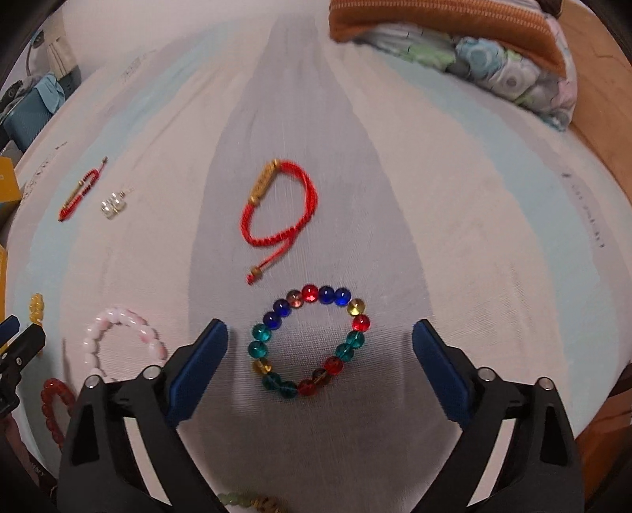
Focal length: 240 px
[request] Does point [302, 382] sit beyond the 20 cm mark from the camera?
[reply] no
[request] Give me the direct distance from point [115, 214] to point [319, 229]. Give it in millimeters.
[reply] 183 mm
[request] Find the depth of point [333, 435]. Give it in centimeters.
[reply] 10 cm
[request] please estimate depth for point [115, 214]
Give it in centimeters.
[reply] 16 cm
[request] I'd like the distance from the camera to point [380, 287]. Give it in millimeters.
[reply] 142 mm
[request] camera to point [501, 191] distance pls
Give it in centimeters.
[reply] 19 cm
